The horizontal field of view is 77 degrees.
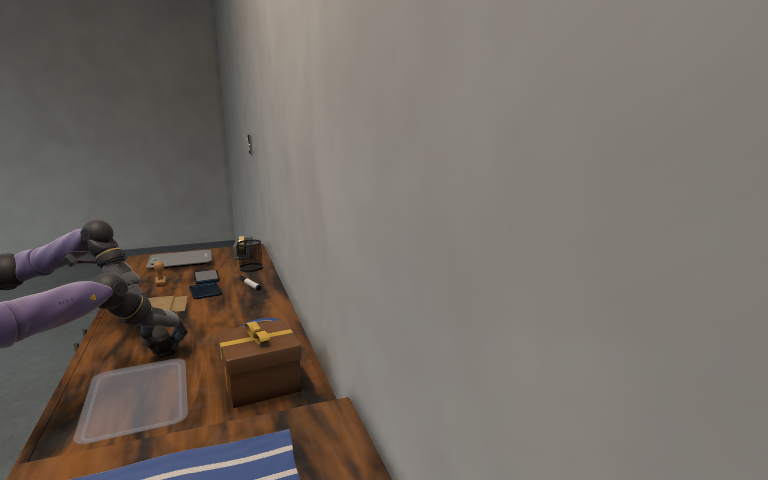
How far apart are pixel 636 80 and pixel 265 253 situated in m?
1.80

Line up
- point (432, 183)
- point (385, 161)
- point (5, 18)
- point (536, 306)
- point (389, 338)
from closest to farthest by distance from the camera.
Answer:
point (536, 306) < point (432, 183) < point (385, 161) < point (389, 338) < point (5, 18)

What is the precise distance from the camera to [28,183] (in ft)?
14.58

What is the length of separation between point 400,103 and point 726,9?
33.9 centimetres

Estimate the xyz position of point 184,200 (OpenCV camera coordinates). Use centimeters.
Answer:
(-201.6, -39.9, 492.5)

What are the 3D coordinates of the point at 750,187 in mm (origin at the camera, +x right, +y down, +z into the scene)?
(138, -20, 184)

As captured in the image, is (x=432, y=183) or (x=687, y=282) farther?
(x=432, y=183)

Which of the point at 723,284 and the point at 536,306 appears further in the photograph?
the point at 536,306

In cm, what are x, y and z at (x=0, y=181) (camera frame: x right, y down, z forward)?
(-343.7, -52.4, 436.9)

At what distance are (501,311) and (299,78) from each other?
0.79 meters

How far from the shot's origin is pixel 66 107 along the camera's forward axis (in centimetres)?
440.8

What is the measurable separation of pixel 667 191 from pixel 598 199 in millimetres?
41

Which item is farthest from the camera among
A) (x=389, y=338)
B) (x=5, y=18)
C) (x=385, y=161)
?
(x=5, y=18)

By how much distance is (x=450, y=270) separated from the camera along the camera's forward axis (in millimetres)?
428

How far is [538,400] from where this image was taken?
0.32 metres

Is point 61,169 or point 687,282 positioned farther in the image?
point 61,169

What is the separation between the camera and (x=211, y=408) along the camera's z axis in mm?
903

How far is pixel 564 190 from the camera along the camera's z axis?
0.920ft

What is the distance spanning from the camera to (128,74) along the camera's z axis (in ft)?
14.80

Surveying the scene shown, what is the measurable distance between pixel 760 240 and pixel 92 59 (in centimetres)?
529.3

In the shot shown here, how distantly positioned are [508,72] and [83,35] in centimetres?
515.1

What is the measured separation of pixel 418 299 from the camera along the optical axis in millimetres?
504

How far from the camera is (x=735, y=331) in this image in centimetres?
19.4
